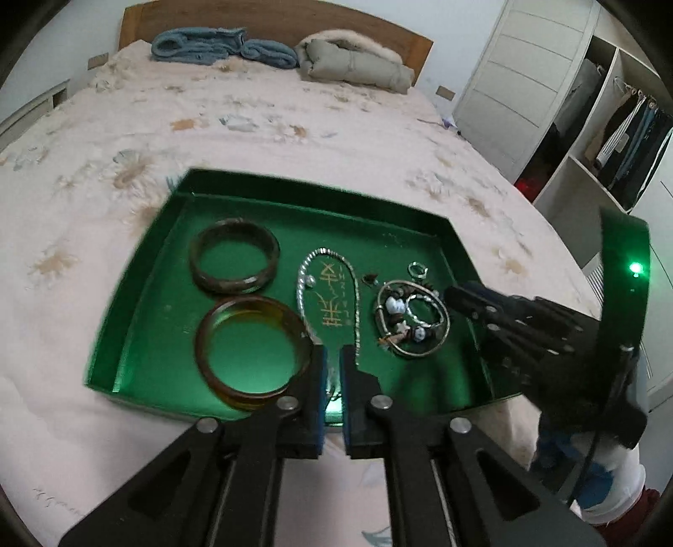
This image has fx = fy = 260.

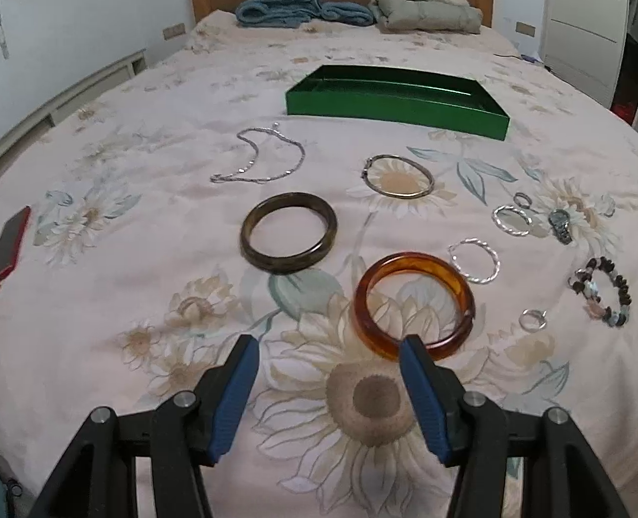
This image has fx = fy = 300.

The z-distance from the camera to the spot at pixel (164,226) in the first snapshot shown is 0.180m.
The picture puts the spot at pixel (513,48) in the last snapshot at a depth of 1.008m.
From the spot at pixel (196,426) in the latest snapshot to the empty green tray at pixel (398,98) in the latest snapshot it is 0.380m.
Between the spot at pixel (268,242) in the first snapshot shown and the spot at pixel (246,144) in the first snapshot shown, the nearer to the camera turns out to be the spot at pixel (268,242) in the first snapshot shown.
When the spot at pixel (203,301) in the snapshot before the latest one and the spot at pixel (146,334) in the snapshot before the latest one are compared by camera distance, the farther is the spot at pixel (203,301) in the snapshot before the latest one.
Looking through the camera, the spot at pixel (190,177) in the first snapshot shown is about 0.212m away.
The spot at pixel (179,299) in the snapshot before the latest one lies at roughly 0.162m from the camera.
